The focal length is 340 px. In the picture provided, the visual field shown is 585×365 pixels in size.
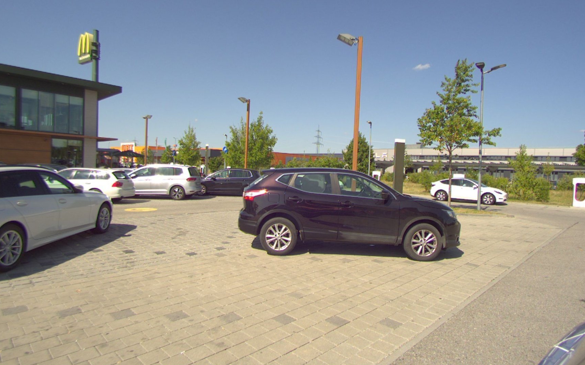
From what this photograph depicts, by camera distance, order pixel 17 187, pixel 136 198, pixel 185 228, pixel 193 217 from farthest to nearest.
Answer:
pixel 136 198 > pixel 193 217 > pixel 185 228 > pixel 17 187

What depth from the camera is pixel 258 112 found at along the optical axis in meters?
23.2

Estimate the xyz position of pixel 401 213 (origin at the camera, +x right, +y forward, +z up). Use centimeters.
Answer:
(197, 611, -53)

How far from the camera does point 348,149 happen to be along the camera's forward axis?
38.1 metres

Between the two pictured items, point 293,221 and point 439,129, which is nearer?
point 293,221

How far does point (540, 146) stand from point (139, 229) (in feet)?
289

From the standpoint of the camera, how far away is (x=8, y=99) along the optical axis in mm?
32567

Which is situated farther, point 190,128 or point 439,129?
point 190,128

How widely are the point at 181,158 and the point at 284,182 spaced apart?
84.8ft

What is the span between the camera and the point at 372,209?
20.0 feet

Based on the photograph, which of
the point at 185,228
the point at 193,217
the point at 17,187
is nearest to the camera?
the point at 17,187

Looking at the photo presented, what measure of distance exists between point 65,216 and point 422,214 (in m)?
6.39

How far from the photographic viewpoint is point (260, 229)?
629cm

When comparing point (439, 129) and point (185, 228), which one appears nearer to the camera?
point (185, 228)

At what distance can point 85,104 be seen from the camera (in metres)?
34.5

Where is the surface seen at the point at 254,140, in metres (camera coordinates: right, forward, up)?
(-2.60, 23.11, 2.73)

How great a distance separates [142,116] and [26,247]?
92.8 feet

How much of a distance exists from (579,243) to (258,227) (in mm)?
7769

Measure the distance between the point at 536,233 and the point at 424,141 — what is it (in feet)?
21.9

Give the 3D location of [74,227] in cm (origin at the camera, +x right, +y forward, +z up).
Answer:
(-410, 640, -83)

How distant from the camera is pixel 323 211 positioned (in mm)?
6065

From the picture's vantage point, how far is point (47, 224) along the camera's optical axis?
219 inches

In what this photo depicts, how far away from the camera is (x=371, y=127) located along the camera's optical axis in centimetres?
3046
